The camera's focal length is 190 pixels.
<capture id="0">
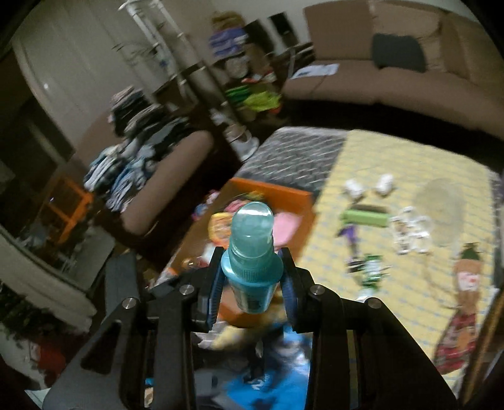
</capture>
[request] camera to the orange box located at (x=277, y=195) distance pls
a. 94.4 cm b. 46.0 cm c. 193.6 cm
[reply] b
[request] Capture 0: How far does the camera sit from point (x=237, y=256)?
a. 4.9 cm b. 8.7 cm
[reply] b
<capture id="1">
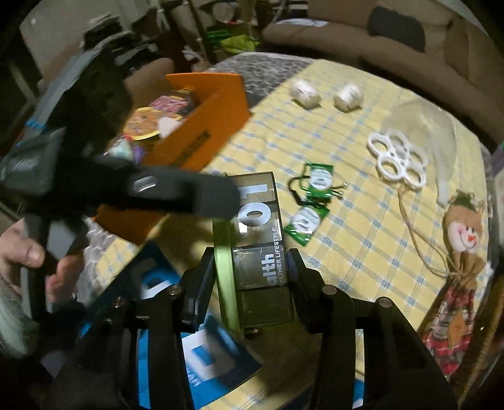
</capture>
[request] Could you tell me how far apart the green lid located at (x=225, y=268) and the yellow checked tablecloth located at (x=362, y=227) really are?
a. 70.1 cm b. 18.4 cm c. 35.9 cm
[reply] b
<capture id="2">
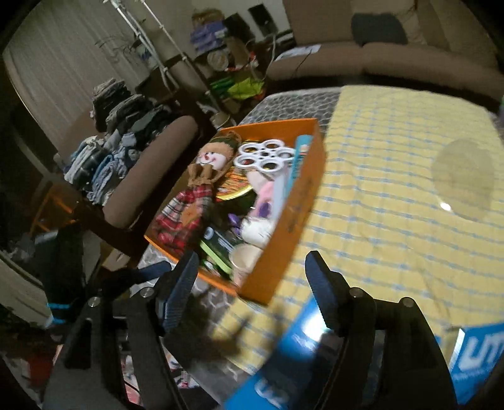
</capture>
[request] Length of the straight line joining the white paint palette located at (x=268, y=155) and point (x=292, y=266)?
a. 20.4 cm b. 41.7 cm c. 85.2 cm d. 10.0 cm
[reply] a
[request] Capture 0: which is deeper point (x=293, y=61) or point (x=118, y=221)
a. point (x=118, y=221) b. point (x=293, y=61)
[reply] b
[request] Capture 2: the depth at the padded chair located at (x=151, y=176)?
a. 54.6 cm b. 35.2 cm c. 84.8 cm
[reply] c
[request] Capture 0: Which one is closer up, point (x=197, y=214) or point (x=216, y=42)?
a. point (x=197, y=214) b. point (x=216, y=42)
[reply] a
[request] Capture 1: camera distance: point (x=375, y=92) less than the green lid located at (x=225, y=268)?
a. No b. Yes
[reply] a
